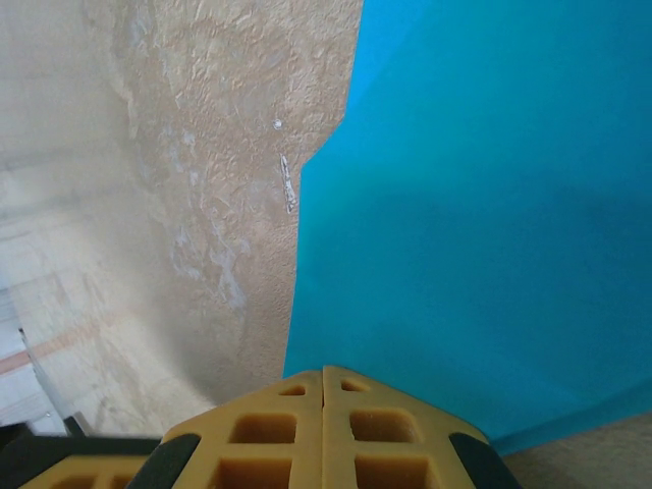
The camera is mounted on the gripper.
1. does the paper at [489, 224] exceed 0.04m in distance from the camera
Yes
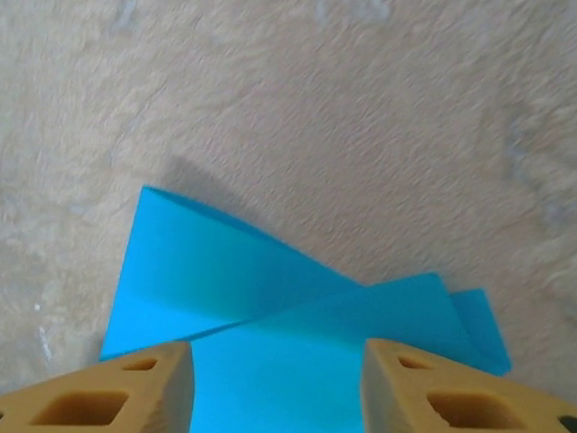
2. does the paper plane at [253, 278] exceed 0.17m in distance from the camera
No
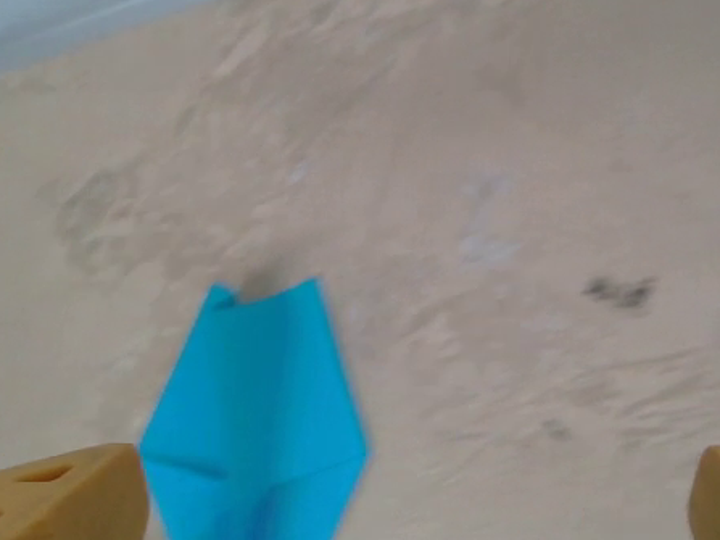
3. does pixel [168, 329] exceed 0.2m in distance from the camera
Yes
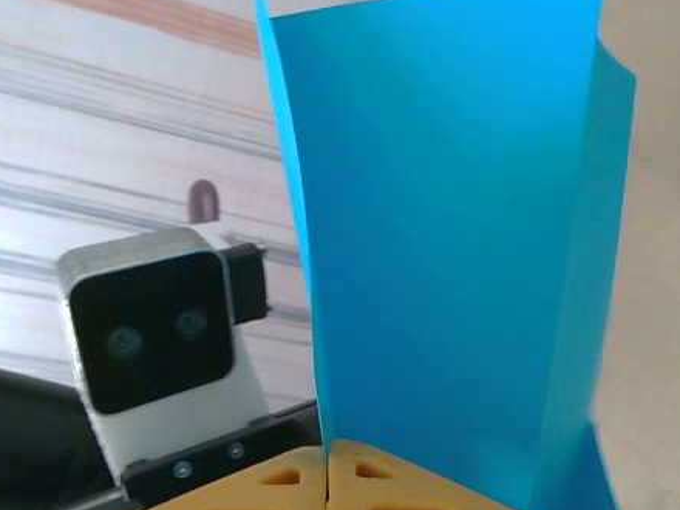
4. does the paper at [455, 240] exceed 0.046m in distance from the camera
Yes
